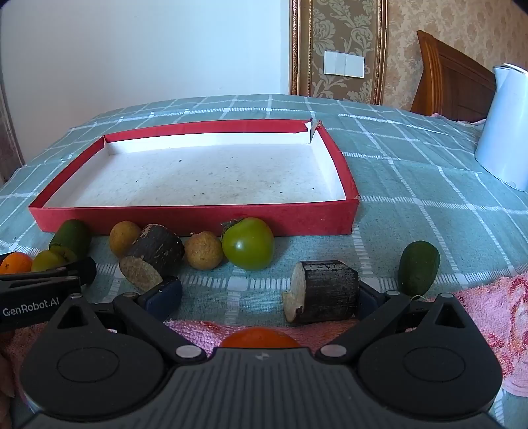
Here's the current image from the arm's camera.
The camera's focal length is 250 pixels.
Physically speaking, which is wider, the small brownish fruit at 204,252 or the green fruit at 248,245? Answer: the green fruit
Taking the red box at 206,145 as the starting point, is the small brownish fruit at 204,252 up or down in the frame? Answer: down
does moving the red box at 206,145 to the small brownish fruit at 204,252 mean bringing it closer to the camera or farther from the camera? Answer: closer
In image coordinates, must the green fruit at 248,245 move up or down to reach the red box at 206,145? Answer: up
